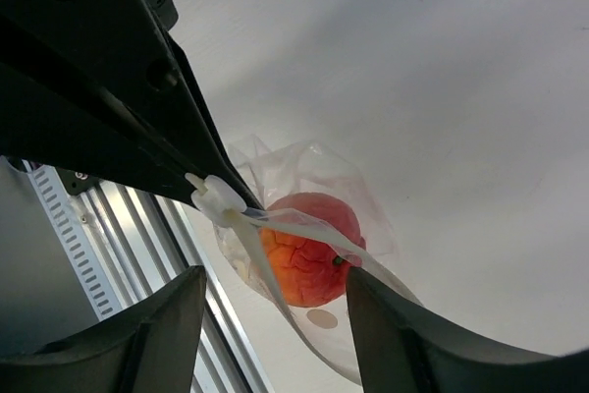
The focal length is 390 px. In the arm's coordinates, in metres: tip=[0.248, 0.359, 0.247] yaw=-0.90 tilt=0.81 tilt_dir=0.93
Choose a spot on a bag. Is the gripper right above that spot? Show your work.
Bag: pixel (301, 180)
Going straight down, the gripper lands at: (297, 256)
Gap right in the picture ≈ -0.038 m
Gap up in the picture ≈ 0.040 m
Picture right, in the arm's axes = (cos(yaw), sin(yaw)) = (cos(-0.90), sin(-0.90)) = (0.622, -0.783)
Picture up, in the arm's axes = (-sin(yaw), cos(yaw)) = (0.783, 0.622)
Move = gap right * picture right + gap up * picture up = -0.038 * (0.622, -0.783) + 0.040 * (0.783, 0.622) = (0.008, 0.055) m
Goal = tip + move = (0.248, 0.359) + (0.008, 0.055) = (0.256, 0.414) m
Length of the move = sqrt(0.008^2 + 0.055^2) = 0.056 m
Lined up (within 0.02 m)? 0.056 >= 0.02, so no
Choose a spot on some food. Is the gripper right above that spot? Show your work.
Food: pixel (310, 273)
Going straight down, the gripper lands at: (297, 256)
Gap right in the picture ≈ 0.005 m
Gap up in the picture ≈ -0.009 m
Picture right, in the arm's axes = (cos(yaw), sin(yaw)) = (cos(-0.90), sin(-0.90)) = (0.622, -0.783)
Picture up, in the arm's axes = (-sin(yaw), cos(yaw)) = (0.783, 0.622)
Move = gap right * picture right + gap up * picture up = 0.005 * (0.622, -0.783) + (-0.009) * (0.783, 0.622) = (-0.004, -0.010) m
Goal = tip + move = (0.248, 0.359) + (-0.004, -0.010) = (0.244, 0.349) m
Length of the move = sqrt((-0.004)^2 + (-0.010)^2) = 0.011 m
Lined up (within 0.02 m)? 0.011 < 0.02, so yes
